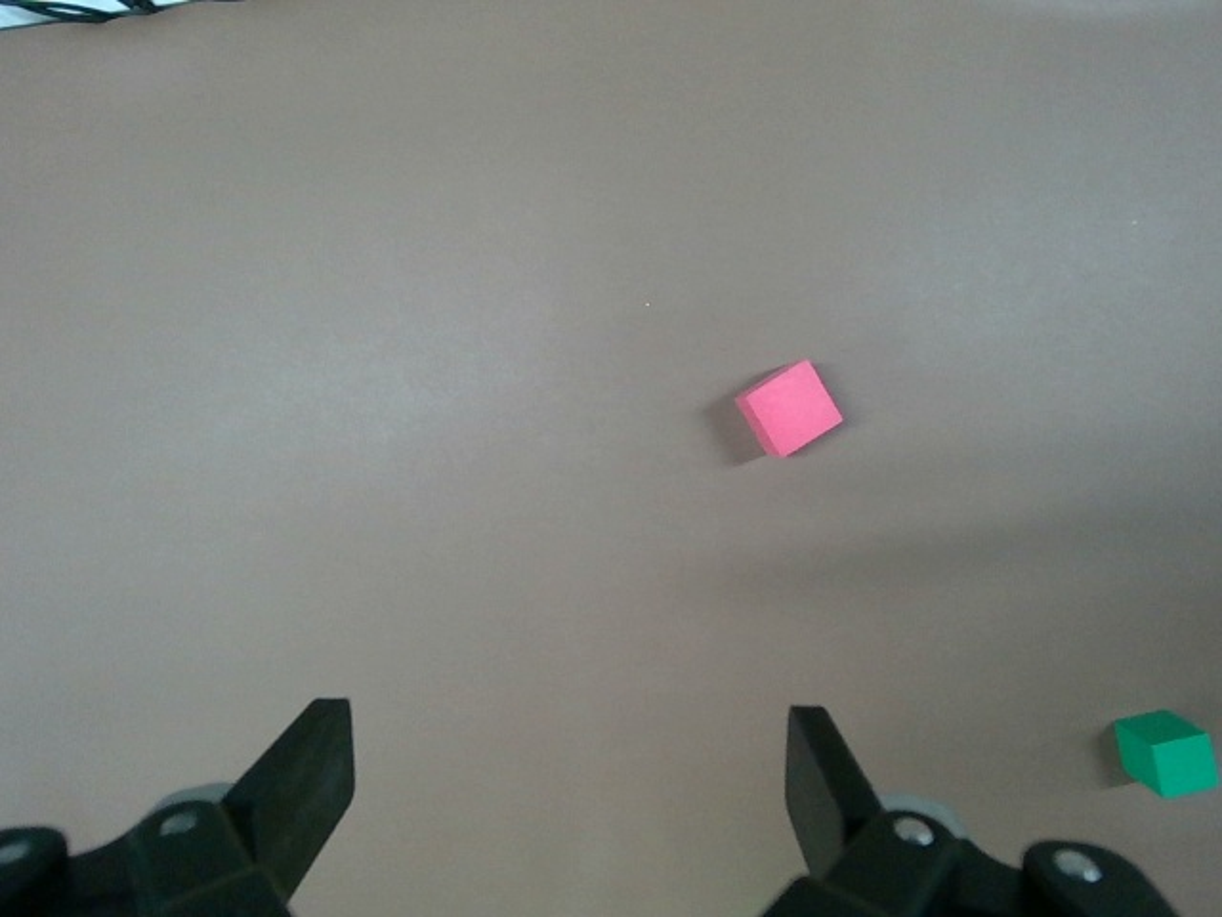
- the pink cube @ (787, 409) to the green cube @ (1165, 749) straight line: 44 cm
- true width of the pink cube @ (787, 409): 7 cm
